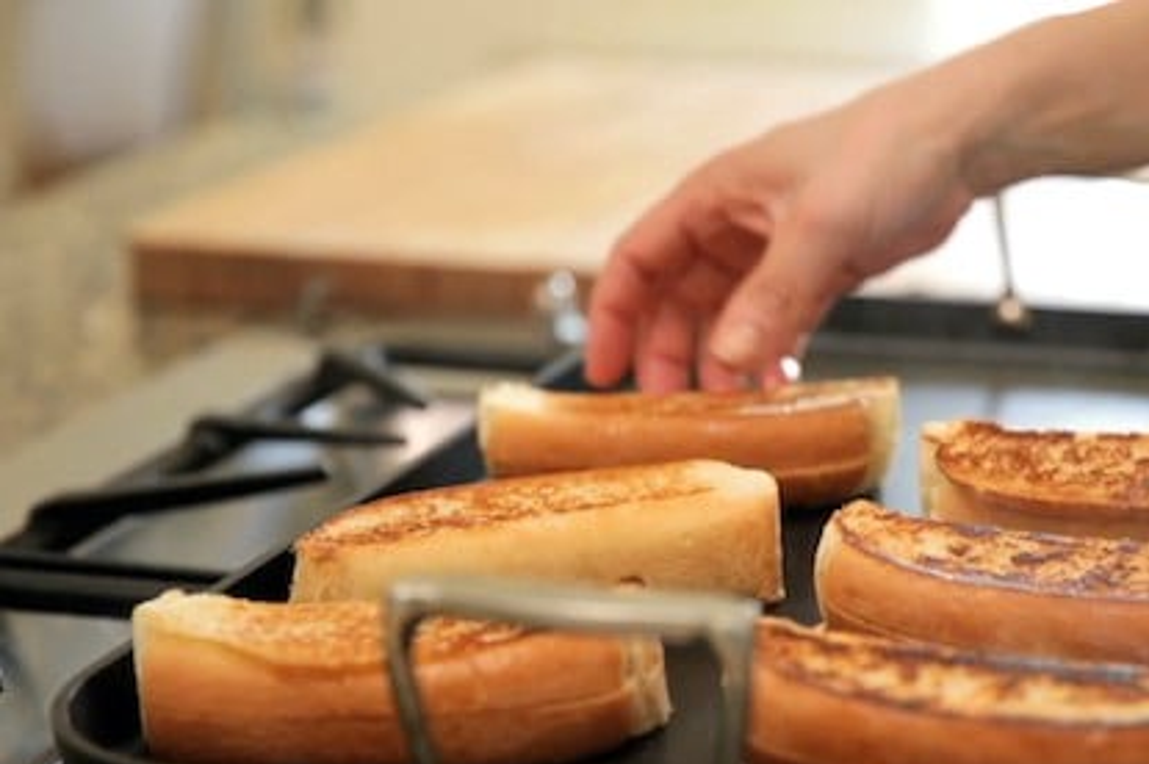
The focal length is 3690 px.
Prompt: What's the camera's distance to the toasted bread slice at <350, 704>, in millimetres?
Response: About 979 mm.

Prompt: What's the z-distance of the chrome griddle handle at <585, 615> from the camera, in millimetres?
Response: About 872 mm.

Prompt: Tell me how far into the scene pixel <843, 408> sits, measured from the camera. Measure in millimetres.
Response: About 1232 mm.

Prompt: For the log: distance between the toasted bread slice at <350, 704> and the chrome griddle handle at <585, 615>, in millimetres?
Response: About 131 mm.

Prompt: Compare pixel <975, 397> with pixel <513, 524>: which one is closer to the camera?
Response: Pixel <513, 524>.

Prompt: In this picture, how far from the camera is pixel <638, 532>, in millimetres?
Response: About 1133 mm.

Prompt: distance pixel <638, 532> and pixel <513, 524>
Measure in millimetres.
Response: About 38 mm.

